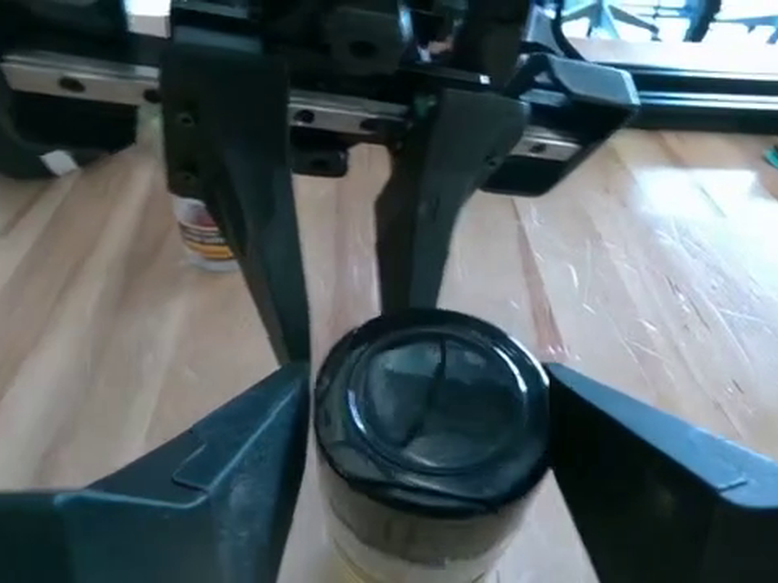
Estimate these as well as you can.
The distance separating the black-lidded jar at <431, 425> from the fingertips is 1.9 centimeters.
